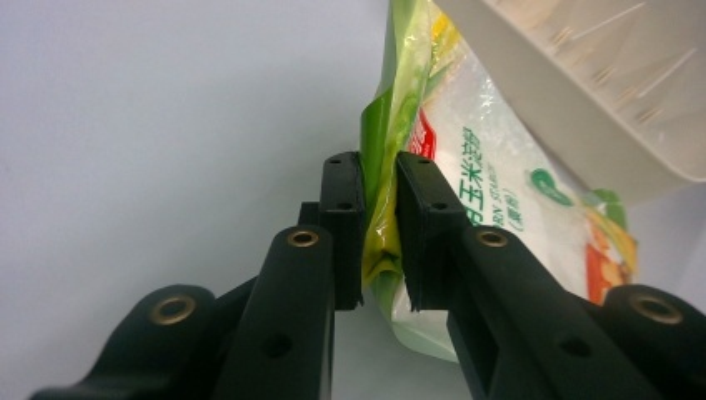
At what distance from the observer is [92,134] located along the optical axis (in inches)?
6.48

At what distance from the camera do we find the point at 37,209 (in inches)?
5.60

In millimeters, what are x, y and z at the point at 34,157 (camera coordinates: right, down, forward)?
(-134, -18, 151)

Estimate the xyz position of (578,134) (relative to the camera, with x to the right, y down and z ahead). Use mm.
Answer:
(143, -41, 225)

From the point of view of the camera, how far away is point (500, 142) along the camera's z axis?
171mm

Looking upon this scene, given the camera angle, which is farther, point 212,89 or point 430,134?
point 212,89

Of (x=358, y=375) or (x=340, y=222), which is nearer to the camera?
(x=340, y=222)

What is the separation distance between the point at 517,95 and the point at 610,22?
127 mm

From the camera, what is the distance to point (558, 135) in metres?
0.237

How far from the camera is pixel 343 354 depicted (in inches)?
5.93

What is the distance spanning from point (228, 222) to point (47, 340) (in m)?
0.074

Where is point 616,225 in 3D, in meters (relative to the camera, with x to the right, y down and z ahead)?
(0.120, 0.012, 0.162)

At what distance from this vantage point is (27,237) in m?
0.136

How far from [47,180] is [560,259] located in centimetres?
20.8

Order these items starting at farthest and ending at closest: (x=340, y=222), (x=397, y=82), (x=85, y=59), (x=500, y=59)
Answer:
(x=500, y=59), (x=85, y=59), (x=397, y=82), (x=340, y=222)

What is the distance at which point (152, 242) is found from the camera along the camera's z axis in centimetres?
14.9

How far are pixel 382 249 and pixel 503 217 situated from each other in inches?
2.58

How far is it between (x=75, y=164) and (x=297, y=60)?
13.4 cm

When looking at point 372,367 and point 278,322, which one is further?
point 372,367

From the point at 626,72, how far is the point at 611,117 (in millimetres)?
137

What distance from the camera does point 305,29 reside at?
24.6 cm

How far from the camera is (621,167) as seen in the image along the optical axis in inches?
8.46

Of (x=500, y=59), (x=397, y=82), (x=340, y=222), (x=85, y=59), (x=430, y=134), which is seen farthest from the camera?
(x=500, y=59)
